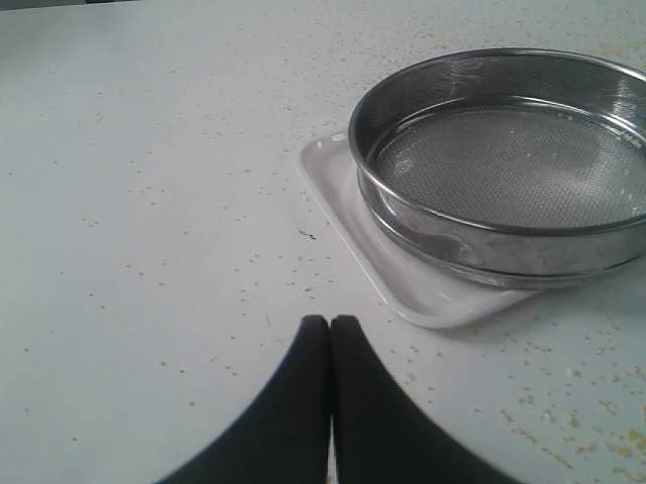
1. Point to the shallow white tray, then give the depth in cm.
[404, 285], 29.1 cm
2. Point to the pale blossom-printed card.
I can't tell, because I don't see any pale blossom-printed card.
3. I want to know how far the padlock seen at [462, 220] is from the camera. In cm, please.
This image doesn't seem to have a padlock in it.
